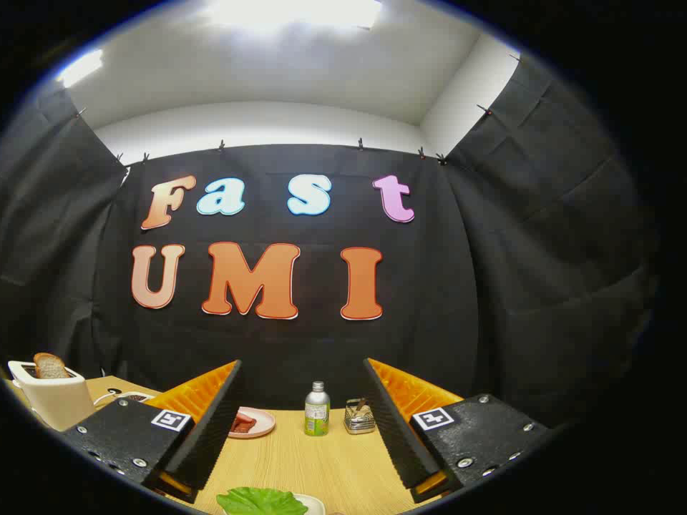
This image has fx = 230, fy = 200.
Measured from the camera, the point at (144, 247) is 31.8 in away.
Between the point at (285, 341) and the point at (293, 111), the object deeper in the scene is the point at (293, 111).
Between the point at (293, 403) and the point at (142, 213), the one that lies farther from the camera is the point at (142, 213).
